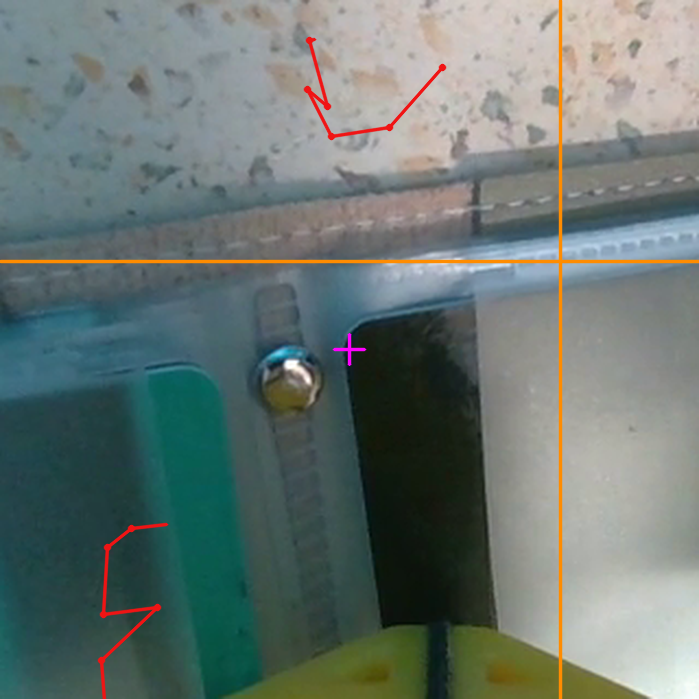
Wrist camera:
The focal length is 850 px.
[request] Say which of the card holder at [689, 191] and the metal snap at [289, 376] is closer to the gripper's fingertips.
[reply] The metal snap.
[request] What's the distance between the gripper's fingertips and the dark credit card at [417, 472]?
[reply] Around 2.4 centimetres.
